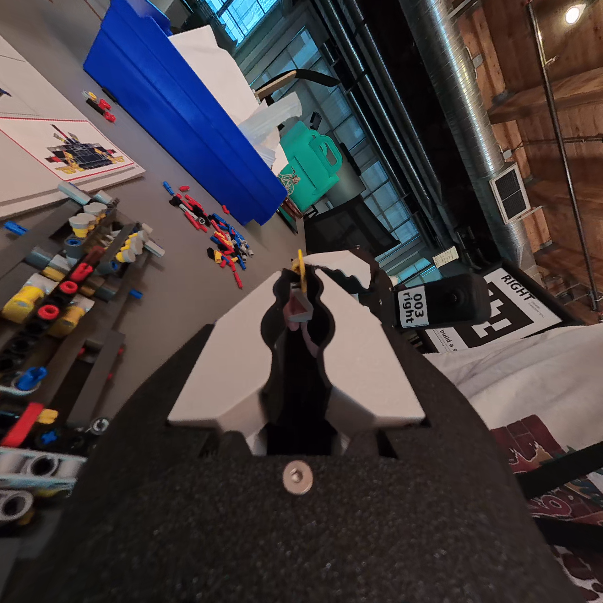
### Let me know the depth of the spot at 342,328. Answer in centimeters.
9.4

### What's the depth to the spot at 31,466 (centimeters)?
8.0

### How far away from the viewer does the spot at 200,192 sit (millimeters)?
388

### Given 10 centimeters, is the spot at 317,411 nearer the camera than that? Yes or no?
No

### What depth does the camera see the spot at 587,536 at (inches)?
6.7

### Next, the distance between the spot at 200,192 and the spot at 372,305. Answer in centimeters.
31.9

